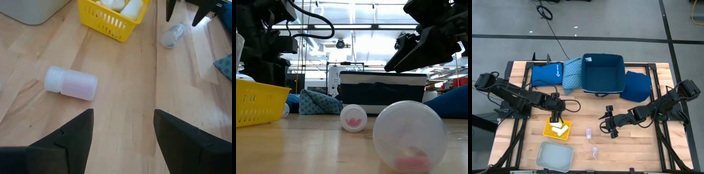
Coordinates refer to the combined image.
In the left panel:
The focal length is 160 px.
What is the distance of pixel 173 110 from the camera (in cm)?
24.3

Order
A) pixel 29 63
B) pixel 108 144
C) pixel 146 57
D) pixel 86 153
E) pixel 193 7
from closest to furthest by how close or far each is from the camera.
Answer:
pixel 86 153 < pixel 108 144 < pixel 29 63 < pixel 146 57 < pixel 193 7

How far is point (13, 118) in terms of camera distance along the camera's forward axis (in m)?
0.17

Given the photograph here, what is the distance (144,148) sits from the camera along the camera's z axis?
199 mm

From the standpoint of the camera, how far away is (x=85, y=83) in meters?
0.19

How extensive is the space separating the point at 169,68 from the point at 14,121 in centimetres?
25.6

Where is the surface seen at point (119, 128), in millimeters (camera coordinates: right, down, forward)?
(4, 54, 203)

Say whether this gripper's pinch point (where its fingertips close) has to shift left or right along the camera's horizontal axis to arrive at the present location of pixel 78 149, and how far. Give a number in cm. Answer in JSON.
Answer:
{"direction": "left", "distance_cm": 2.5}

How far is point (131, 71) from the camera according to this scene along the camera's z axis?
0.26 m

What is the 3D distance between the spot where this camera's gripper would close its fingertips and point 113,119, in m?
0.10

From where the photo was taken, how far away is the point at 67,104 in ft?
0.66

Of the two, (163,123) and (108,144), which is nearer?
(163,123)

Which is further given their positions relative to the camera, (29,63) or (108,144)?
(29,63)

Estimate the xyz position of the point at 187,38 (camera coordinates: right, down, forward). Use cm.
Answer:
(16.5, -11.2, 36.4)

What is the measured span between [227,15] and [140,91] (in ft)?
1.30

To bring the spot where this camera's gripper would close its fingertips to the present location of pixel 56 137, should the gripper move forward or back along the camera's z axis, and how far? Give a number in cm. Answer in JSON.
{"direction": "back", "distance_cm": 4.6}

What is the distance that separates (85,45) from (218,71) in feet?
0.91

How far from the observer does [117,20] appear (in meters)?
0.25

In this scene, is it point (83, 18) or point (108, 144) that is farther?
point (83, 18)

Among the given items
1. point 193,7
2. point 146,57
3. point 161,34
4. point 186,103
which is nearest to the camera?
point 186,103

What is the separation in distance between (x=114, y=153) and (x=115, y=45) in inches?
7.20

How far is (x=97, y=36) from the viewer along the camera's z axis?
28.3cm

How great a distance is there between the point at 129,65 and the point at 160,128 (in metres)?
0.18

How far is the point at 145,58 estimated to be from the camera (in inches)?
11.36

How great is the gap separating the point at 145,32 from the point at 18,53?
239 millimetres

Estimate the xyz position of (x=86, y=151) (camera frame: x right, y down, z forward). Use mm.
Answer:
(-16, 36, 85)

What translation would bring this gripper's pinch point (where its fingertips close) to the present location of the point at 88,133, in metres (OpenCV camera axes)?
(-0.023, 0.007, -0.021)
